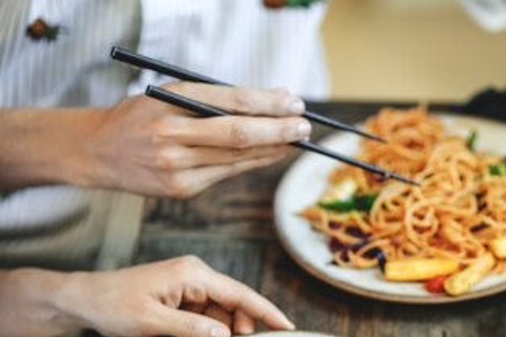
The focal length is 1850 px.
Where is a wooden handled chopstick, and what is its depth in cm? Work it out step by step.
Pixel: (200, 78)
Edges: (110, 52), (384, 139)
Span in the image = √((384 − 110)² + (139 − 52)²) = 287 px
Actual span ≈ 21.6 cm
Depth = focal length × actual span / span in the image = 1850 × 21.6 / 287 = 139.2 cm
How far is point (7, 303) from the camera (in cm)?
149.9
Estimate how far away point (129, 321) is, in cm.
142.0
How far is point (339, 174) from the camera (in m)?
1.59
